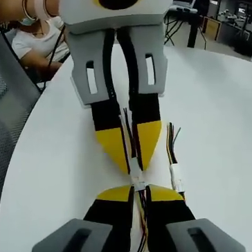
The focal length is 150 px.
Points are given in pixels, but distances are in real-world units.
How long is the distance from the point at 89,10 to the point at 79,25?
0.018m

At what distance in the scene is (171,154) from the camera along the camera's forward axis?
16.7cm

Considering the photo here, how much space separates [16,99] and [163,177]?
27.0cm

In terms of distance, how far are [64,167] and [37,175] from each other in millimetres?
41

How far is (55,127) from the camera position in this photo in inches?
7.93

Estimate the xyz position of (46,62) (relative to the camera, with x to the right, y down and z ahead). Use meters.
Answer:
(-0.386, -0.293, 0.567)

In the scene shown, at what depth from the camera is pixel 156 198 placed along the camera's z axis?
0.084m

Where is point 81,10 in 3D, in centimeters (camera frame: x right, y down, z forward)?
(-2.9, -7.1, 6.5)

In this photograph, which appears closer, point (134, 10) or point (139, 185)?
point (134, 10)

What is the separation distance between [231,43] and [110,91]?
4763mm

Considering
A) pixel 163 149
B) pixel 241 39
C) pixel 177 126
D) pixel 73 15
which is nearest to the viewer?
pixel 73 15

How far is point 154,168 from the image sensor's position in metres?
0.159

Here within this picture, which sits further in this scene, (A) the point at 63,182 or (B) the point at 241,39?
(B) the point at 241,39

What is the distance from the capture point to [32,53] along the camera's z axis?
21.01 inches

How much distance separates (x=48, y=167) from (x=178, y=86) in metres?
0.264

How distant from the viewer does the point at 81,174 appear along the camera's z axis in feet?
0.508

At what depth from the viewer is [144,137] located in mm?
118

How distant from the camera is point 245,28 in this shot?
7.894ft

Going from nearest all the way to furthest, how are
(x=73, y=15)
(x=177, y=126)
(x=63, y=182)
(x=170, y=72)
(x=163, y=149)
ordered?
(x=73, y=15), (x=63, y=182), (x=163, y=149), (x=177, y=126), (x=170, y=72)

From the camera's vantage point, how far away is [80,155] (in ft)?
0.562

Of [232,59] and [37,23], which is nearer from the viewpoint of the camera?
[232,59]

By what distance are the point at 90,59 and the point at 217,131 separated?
0.197 meters

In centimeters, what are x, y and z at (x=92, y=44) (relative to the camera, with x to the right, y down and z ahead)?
(-2.8, -6.4, 10.0)
